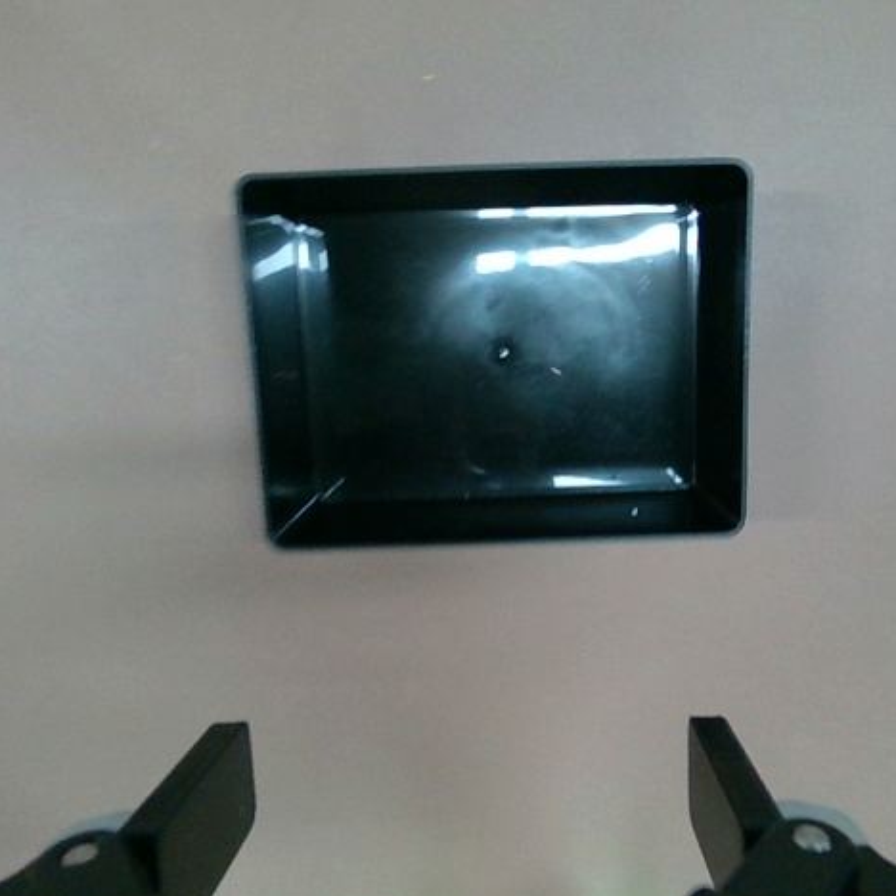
Operator: how far to the box @ (x=726, y=347) from the fingertips
Measure in cm. Reply in plain English.
Robot: 40.6 centimetres from the fingertips.
